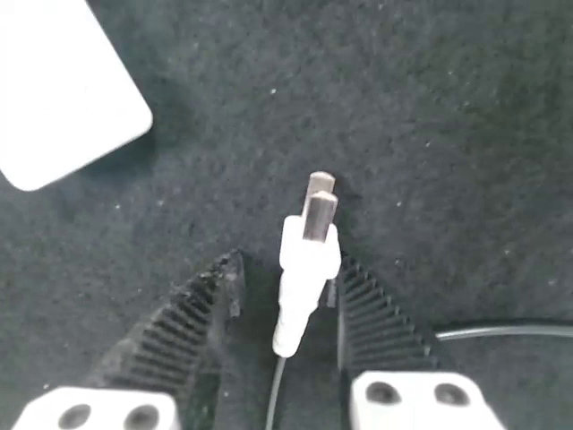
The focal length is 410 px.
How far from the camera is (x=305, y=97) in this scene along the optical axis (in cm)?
10.2

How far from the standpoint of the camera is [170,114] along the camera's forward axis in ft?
0.33

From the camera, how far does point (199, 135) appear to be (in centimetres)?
10.3

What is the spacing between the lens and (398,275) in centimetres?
12.1

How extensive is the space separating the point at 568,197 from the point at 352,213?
6.3 centimetres

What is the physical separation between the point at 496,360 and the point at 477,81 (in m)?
0.09

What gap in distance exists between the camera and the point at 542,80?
106mm

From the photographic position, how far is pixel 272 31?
97 mm

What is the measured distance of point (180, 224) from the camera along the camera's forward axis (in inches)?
4.35

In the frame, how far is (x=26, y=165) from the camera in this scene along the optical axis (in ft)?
0.28

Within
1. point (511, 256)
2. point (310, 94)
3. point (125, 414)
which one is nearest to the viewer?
point (125, 414)

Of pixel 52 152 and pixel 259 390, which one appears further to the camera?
pixel 259 390

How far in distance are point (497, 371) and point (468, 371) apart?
0.40 inches

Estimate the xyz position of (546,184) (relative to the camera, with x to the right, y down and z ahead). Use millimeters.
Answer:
(75, -7, 116)

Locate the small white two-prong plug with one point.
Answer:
(309, 255)

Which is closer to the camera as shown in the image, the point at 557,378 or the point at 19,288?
the point at 19,288

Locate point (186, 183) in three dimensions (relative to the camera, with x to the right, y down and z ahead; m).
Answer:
(-0.025, -0.007, 0.107)

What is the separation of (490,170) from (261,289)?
72 mm
